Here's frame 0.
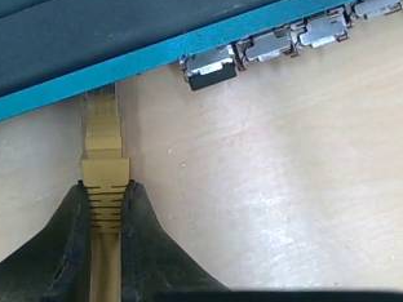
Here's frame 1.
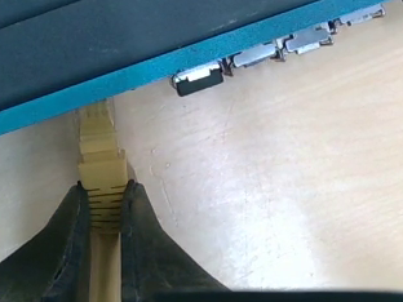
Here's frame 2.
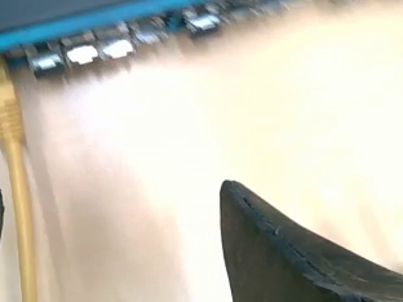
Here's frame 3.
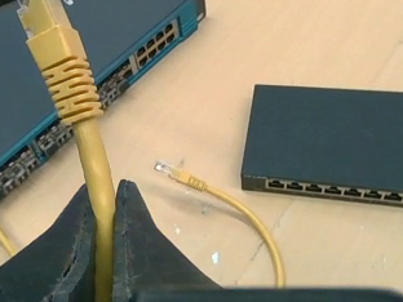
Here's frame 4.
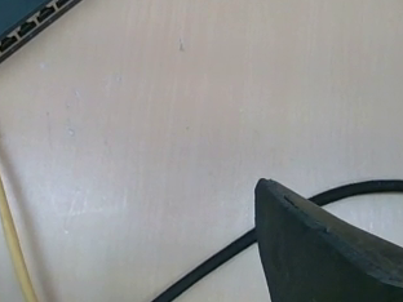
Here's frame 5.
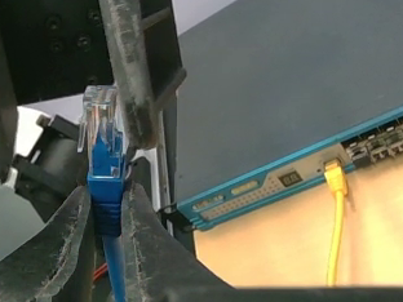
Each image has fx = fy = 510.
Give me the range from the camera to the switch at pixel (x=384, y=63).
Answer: 16.5 inches
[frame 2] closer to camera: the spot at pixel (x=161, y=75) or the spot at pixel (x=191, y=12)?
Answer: The spot at pixel (x=191, y=12)
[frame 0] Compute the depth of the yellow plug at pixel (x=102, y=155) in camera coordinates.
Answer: 5.3 inches
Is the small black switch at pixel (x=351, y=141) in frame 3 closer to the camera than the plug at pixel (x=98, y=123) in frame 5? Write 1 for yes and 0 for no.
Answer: 0
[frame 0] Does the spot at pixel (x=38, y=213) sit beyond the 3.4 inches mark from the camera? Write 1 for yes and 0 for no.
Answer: 1
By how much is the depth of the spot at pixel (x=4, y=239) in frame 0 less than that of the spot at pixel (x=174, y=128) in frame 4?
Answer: 5.6 inches
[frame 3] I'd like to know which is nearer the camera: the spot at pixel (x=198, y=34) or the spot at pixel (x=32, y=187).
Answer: The spot at pixel (x=32, y=187)
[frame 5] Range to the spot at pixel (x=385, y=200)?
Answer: 15.5 inches
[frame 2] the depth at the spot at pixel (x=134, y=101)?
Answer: 8.7 inches
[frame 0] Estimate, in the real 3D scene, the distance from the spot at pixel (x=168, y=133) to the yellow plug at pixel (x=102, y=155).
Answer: 0.9 inches
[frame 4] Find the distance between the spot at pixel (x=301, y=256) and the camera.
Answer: 4.5 inches
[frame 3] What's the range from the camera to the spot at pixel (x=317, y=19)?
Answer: 21.8 inches
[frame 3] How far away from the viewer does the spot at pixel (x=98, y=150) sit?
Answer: 4.5 inches
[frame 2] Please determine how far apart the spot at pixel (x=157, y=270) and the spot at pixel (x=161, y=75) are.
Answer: 3.3 inches
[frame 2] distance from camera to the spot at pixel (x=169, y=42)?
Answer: 8.9 inches
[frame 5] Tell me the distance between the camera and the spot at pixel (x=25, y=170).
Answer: 16.5 inches
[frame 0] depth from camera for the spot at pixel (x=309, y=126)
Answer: 6.0 inches
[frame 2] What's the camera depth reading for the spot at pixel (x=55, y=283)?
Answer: 8.3 inches
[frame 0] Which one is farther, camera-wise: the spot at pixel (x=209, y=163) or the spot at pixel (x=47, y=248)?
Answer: The spot at pixel (x=209, y=163)
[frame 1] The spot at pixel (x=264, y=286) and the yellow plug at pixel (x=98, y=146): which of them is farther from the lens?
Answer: The spot at pixel (x=264, y=286)
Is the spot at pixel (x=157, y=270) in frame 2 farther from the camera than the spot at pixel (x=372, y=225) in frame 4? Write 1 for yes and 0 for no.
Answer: 0
